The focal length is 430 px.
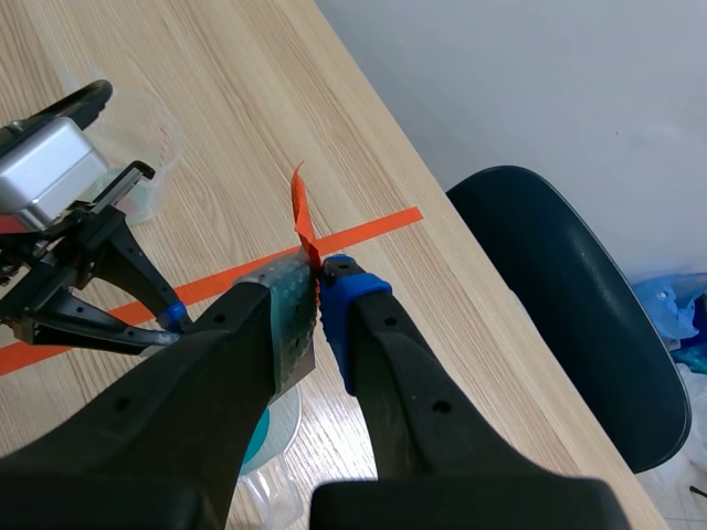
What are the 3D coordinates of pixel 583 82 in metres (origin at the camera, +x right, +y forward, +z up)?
(0.509, 0.973, 0.410)

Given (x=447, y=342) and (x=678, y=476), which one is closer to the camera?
(x=447, y=342)

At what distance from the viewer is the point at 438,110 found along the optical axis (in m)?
1.069

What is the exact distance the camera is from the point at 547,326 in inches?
22.86

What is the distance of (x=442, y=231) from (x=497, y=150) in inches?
27.85

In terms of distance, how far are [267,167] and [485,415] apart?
367 mm

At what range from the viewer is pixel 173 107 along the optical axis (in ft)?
1.563

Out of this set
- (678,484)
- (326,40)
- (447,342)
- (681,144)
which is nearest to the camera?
(447,342)

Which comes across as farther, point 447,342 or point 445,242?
point 445,242

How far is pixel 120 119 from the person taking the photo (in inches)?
17.32

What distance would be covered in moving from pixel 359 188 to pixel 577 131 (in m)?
0.821

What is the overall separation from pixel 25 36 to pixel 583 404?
2.468 feet

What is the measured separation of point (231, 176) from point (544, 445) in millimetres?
458

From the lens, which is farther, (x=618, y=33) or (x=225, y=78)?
(x=618, y=33)

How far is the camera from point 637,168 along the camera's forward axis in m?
1.182

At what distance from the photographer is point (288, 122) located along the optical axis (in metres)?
0.538

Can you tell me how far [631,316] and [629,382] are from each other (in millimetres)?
84

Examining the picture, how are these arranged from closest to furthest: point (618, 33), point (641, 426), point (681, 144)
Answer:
1. point (641, 426)
2. point (618, 33)
3. point (681, 144)

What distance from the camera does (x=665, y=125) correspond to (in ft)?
3.459

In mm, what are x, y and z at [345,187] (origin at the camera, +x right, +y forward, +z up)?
(-18, 529, 92)

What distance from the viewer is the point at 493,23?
87.8cm

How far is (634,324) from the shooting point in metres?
0.547

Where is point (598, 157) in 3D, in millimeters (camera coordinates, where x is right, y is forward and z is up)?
(643, 1157, 284)
